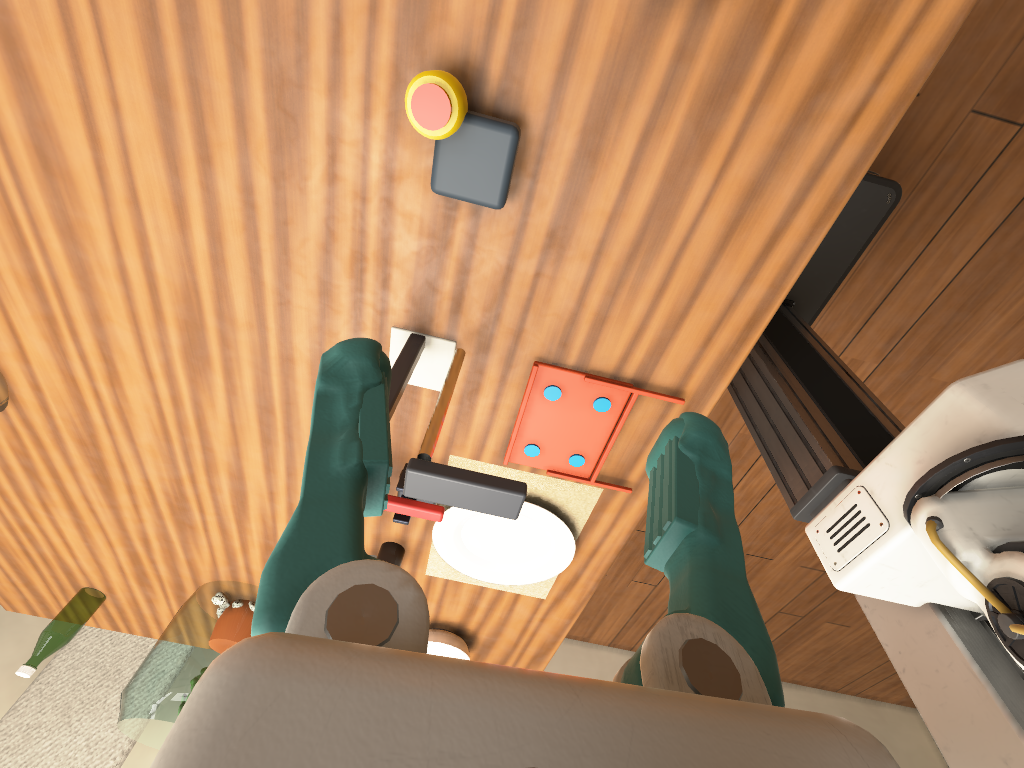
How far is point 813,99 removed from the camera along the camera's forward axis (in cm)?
46.8

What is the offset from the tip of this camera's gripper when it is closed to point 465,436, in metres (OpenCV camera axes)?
(-0.086, 0.086, 0.668)

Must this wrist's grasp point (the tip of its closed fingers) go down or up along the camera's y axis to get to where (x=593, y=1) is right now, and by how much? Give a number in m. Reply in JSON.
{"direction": "up", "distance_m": 0.380}

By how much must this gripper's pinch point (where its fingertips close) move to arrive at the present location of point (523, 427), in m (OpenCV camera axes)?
(0.015, 0.067, 0.631)

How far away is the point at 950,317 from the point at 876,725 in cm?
289.3

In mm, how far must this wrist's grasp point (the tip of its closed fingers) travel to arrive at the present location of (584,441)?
655

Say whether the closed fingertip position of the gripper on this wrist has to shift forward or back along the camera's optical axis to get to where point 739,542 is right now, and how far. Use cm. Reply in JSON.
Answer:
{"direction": "back", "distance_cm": 3.2}

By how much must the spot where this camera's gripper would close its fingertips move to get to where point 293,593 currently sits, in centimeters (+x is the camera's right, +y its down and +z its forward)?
(-3.4, 2.2, -6.1)

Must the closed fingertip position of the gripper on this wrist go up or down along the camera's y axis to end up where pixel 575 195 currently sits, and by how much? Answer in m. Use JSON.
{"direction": "up", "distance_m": 0.235}

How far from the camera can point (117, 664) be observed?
1.844 meters

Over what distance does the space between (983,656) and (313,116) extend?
2.966ft

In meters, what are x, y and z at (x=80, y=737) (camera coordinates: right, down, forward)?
(-1.593, 1.305, 1.655)

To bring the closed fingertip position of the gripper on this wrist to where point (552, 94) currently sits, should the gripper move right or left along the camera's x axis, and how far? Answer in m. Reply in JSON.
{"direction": "right", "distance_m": 0.040}

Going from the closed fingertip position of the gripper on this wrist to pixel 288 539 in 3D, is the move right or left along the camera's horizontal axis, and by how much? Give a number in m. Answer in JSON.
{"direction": "left", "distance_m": 0.038}

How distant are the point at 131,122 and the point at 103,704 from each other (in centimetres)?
226.8

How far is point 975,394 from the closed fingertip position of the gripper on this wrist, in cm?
47.0

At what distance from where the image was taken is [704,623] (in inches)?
2.81

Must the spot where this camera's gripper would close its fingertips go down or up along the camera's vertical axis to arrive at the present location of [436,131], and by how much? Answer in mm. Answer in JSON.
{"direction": "up", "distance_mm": 267}

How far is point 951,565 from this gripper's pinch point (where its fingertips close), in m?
0.423

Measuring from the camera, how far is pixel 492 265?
60.4 cm
